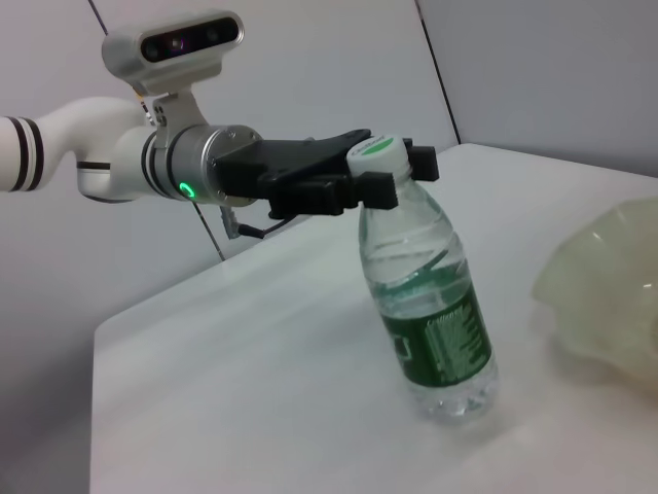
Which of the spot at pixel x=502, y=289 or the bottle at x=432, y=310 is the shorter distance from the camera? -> The bottle at x=432, y=310
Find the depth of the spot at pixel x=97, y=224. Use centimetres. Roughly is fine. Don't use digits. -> Eighty-one centimetres
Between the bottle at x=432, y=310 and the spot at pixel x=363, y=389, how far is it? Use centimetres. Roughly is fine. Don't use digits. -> Sixteen centimetres
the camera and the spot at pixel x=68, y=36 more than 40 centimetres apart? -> Yes
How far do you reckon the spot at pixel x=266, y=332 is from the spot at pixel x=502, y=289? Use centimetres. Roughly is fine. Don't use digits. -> Twenty-four centimetres
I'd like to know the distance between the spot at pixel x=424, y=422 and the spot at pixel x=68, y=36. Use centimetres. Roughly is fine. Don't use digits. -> Sixty centimetres
